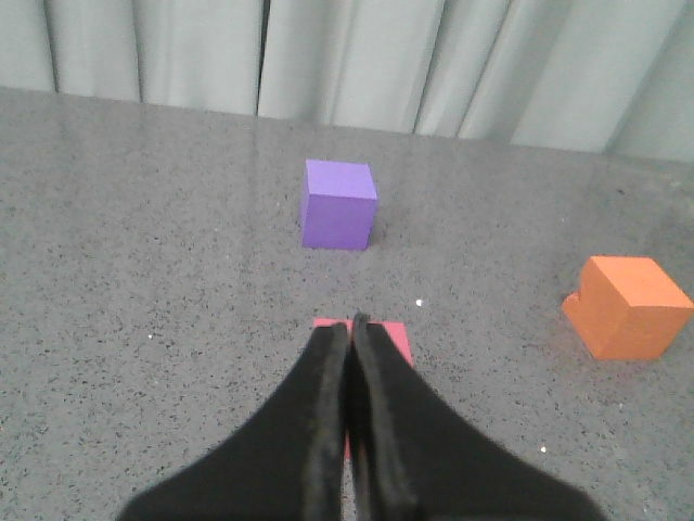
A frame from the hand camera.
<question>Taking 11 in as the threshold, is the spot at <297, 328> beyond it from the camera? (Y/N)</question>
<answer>Y.</answer>
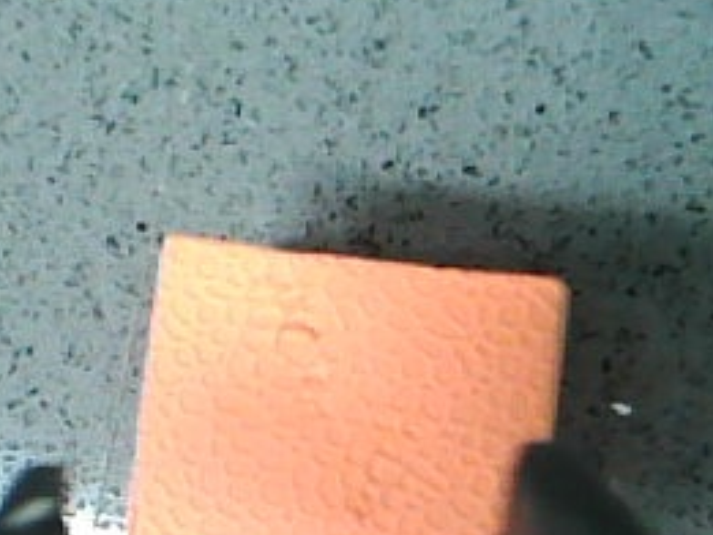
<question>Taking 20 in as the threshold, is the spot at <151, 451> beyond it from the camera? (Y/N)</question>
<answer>N.</answer>
